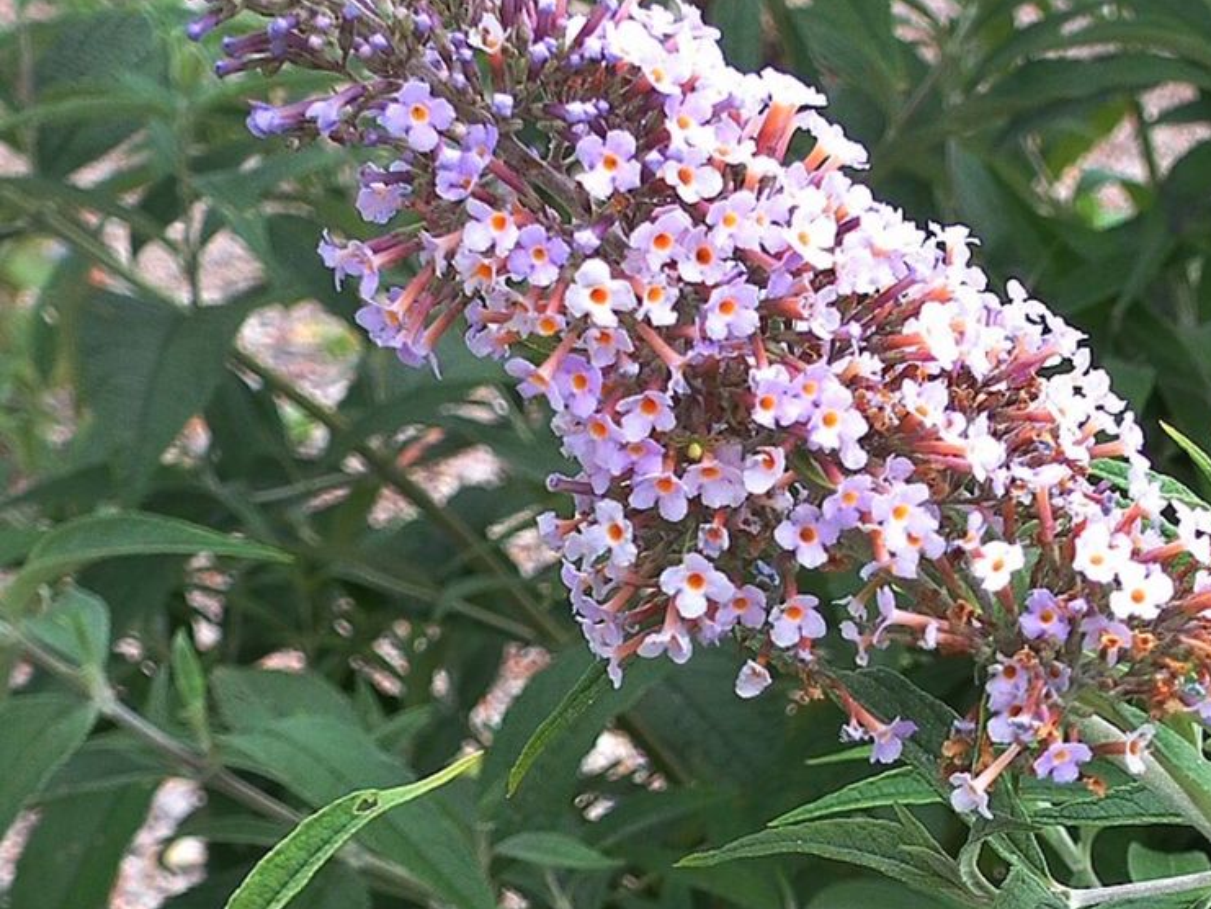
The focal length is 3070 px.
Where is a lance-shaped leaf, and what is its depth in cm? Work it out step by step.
Position in the image: (845, 847)
Edge pixels: (682, 857), (983, 903)
Apparent size = √((983 - 682)² + (903 - 857)²) = 304 px
Actual size ≈ 4.1 cm
Depth = focal length · actual size / apparent size = 3070 · 4.1 / 304 = 41.4 cm
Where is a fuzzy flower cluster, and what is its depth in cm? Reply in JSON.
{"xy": [710, 321], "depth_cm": 38.9}
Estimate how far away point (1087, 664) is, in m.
0.394
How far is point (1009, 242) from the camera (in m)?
0.704
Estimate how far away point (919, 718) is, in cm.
40.8
